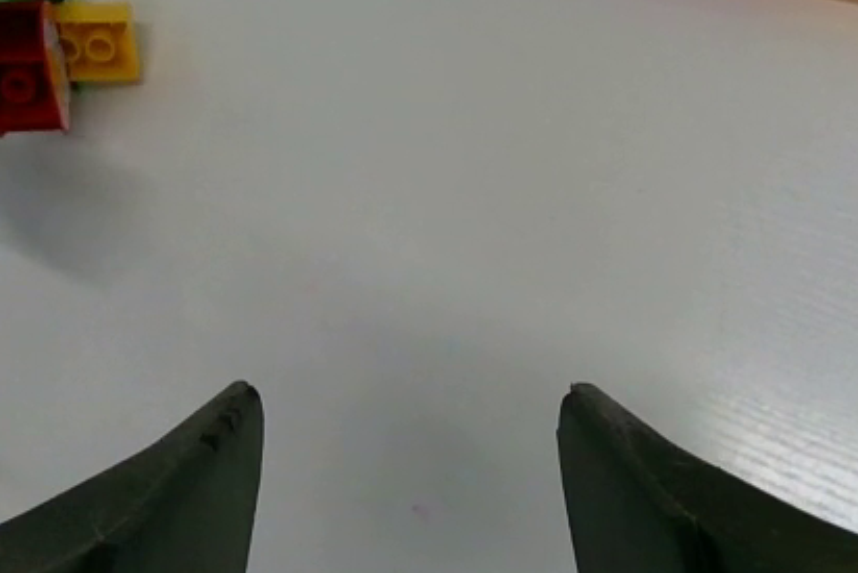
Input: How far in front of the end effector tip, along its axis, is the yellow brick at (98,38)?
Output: 269 mm
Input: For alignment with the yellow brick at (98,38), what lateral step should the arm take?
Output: left by 152 mm
